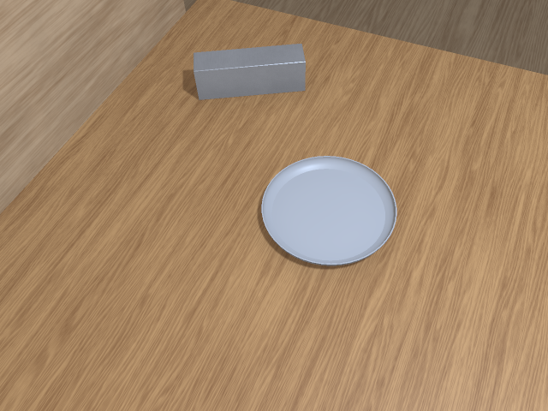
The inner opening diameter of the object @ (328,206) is 18.9 cm.
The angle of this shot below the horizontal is 53 degrees.
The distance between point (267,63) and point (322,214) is 28.4 cm.
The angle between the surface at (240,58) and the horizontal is 0 degrees.
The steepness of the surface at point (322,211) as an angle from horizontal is 0 degrees.
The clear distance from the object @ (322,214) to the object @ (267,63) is 17.0 cm.
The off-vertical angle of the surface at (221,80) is 0 degrees.
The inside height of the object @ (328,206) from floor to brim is 1.4 cm.
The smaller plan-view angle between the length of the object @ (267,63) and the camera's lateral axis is 5 degrees.
